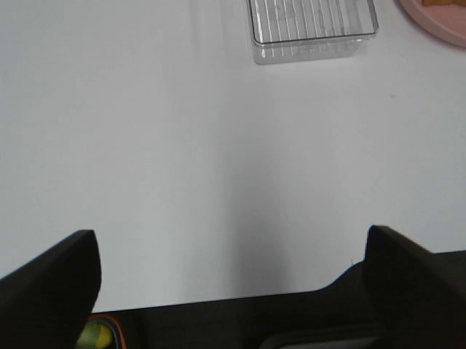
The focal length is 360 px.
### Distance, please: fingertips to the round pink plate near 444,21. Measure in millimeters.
445 millimeters

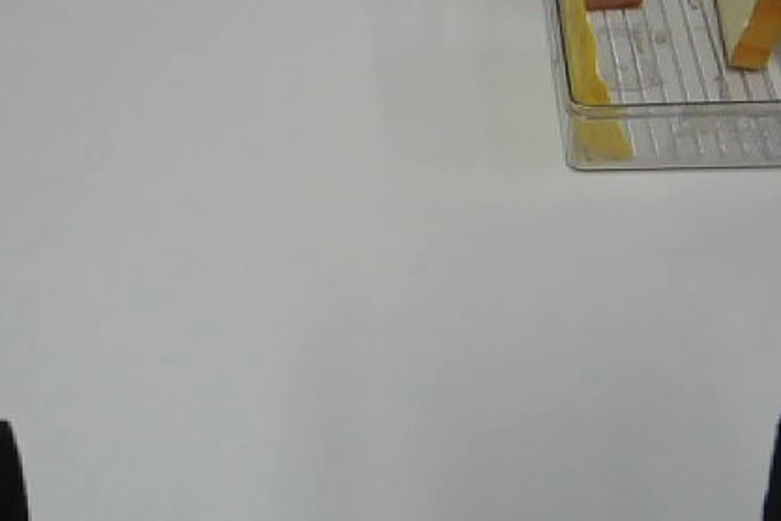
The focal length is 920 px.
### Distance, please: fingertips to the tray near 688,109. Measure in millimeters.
334 millimeters

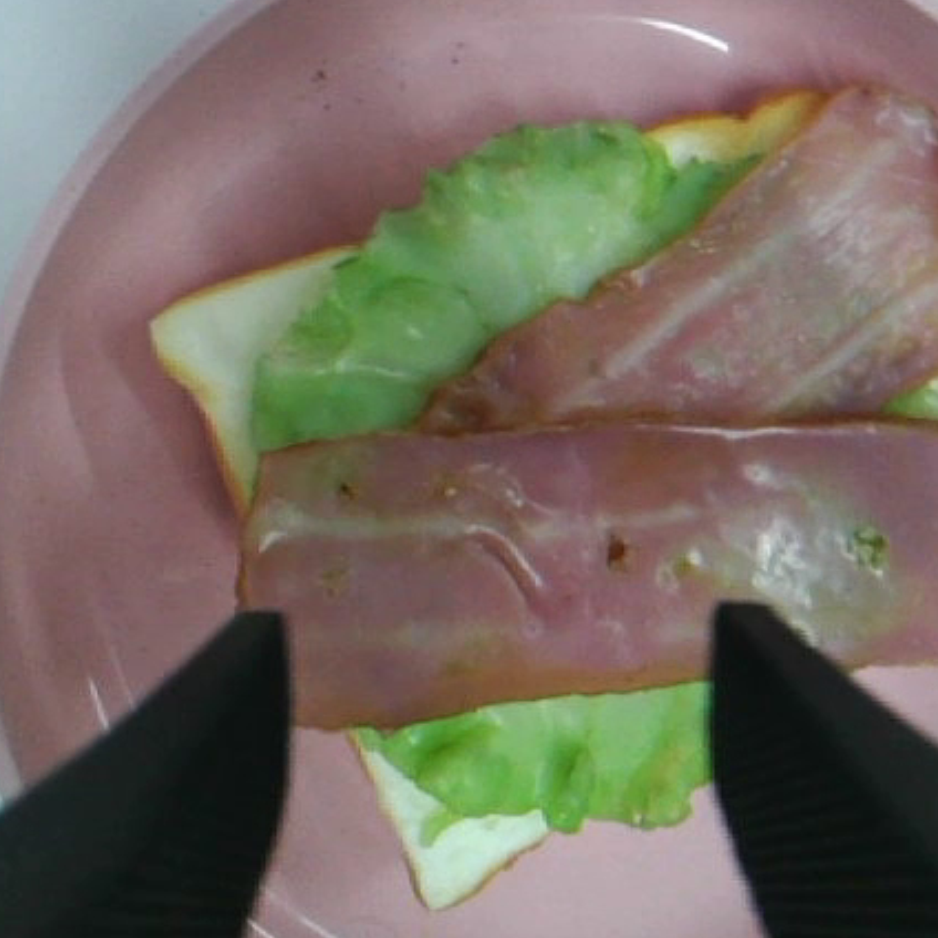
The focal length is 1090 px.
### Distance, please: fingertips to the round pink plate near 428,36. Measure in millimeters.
115 millimeters

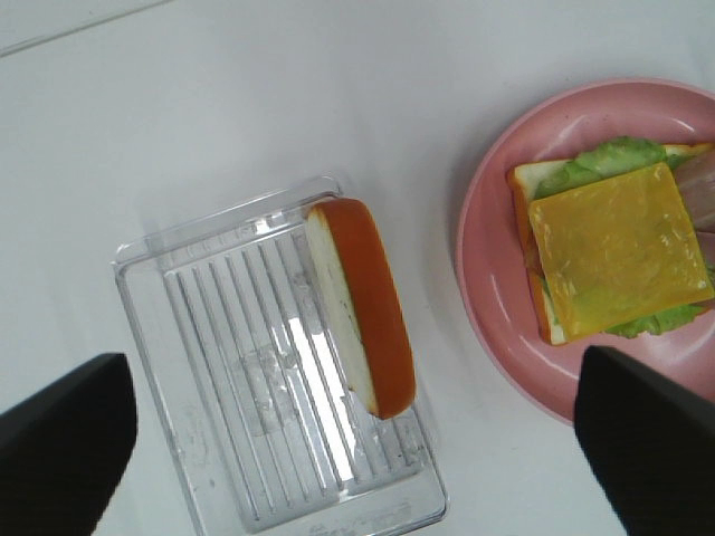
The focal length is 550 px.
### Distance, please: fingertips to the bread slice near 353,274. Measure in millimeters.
96 millimeters

